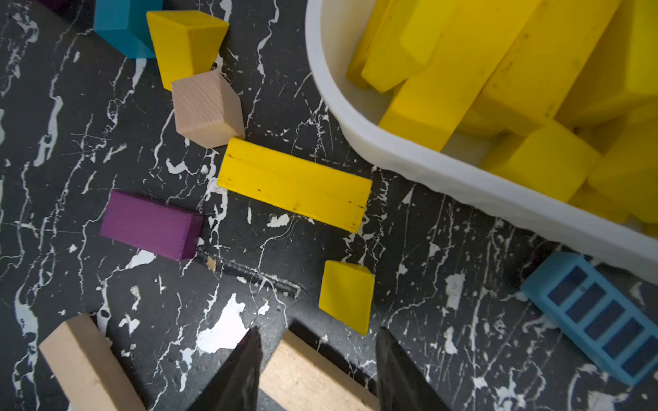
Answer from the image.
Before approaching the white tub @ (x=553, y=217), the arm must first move 7.4 centimetres right and 5.3 centimetres up.
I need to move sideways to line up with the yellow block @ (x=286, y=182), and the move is 2.0 centimetres left.
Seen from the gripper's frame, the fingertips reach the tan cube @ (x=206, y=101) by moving 6.3 centimetres left, 8.0 centimetres up and 7.6 centimetres forward.
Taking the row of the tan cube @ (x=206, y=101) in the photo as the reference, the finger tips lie below it.
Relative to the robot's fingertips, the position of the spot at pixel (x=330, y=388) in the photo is lower.
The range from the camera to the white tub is 7.3 centimetres.
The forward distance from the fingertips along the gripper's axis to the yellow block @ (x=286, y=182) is 6.5 centimetres.
